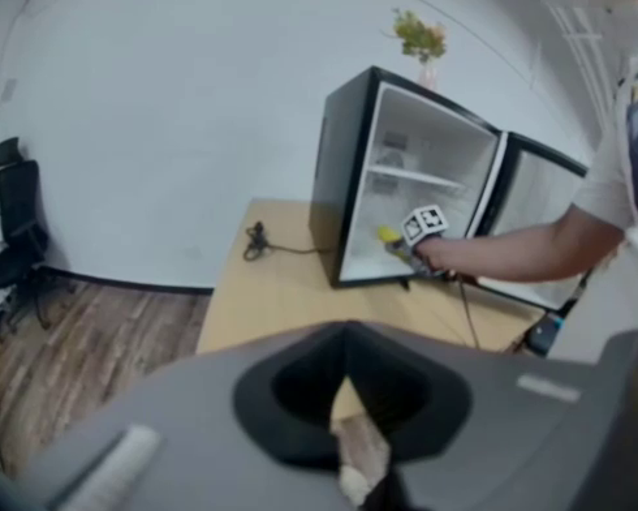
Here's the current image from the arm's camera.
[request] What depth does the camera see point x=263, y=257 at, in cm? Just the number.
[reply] 57.8
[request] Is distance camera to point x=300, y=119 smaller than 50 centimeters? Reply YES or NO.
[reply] NO
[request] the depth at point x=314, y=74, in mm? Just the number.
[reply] 708
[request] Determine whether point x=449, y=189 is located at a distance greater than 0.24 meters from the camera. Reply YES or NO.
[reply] YES
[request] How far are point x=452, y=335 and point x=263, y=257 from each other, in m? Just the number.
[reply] 0.539
